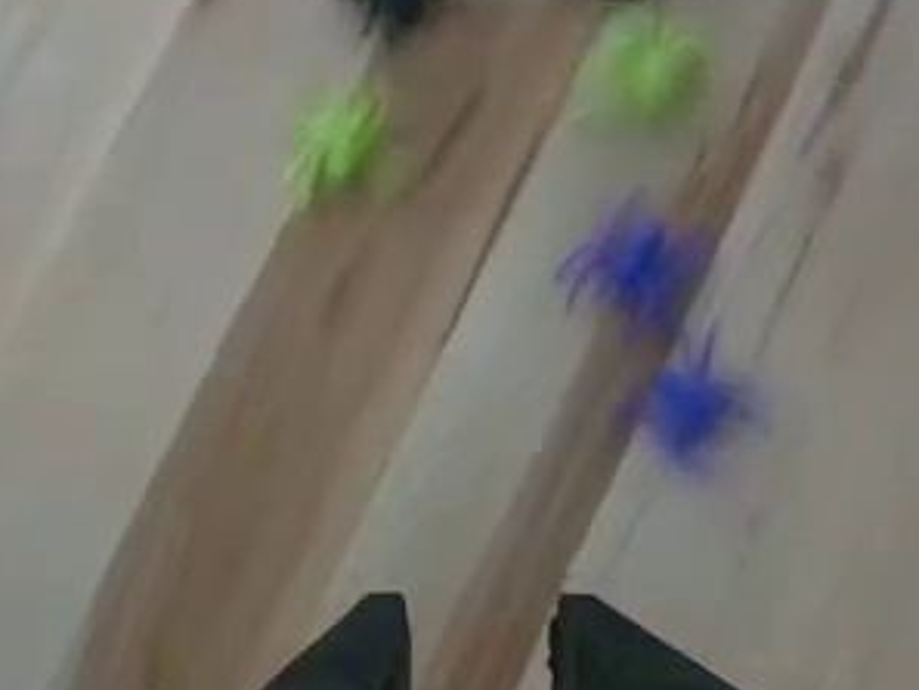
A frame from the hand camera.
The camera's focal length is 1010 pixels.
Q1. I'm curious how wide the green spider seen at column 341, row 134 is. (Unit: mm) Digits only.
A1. 19

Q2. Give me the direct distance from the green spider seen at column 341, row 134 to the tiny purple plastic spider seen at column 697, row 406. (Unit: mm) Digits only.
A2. 98

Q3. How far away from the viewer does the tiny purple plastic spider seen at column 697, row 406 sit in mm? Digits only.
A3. 214

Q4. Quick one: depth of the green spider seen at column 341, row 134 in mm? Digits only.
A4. 223

